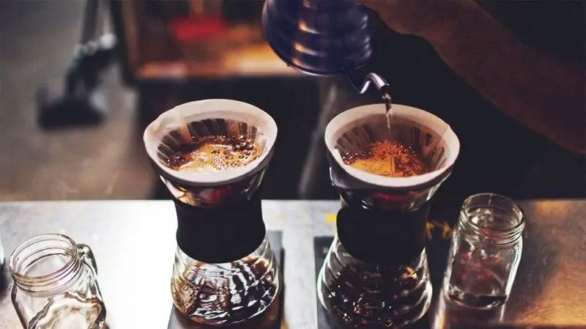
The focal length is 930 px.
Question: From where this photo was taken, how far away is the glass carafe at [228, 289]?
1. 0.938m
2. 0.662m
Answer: 1.

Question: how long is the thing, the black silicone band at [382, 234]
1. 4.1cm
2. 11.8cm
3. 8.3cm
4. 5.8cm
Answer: 3.

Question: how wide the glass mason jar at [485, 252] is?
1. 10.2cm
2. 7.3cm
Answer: 2.

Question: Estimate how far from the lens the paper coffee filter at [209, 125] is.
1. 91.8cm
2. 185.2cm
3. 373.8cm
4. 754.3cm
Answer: 1.

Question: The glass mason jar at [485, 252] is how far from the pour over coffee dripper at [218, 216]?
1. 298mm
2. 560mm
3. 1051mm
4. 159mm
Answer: 1.

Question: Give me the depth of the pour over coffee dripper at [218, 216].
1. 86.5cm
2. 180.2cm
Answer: 1.

